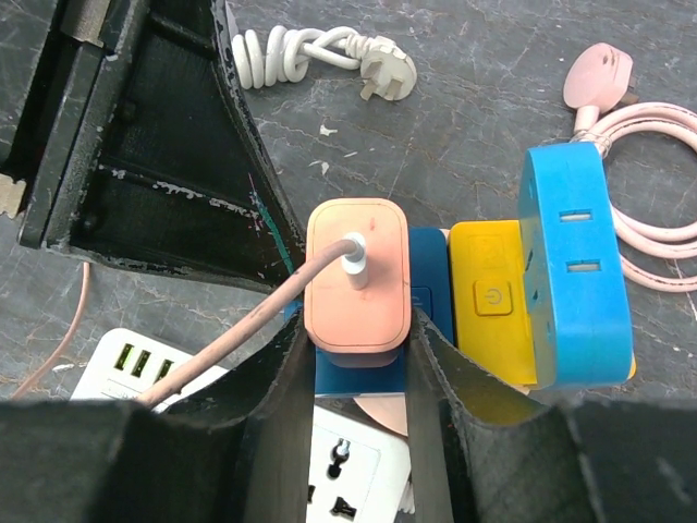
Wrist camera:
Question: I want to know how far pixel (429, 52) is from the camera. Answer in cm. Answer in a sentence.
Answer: From the viewpoint of this photo, pixel (429, 52) is 30.0 cm away.

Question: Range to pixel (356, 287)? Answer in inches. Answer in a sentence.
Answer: Relative to the camera, pixel (356, 287) sits at a depth of 4.7 in.

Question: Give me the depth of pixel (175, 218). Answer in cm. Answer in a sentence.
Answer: Pixel (175, 218) appears at a camera distance of 13.7 cm.

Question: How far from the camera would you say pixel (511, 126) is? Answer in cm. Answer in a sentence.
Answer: The depth of pixel (511, 126) is 27.9 cm.

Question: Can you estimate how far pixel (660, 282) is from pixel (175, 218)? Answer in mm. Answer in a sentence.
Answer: The real-world distance between pixel (175, 218) and pixel (660, 282) is approximately 237 mm.

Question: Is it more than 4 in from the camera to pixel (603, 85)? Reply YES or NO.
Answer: YES

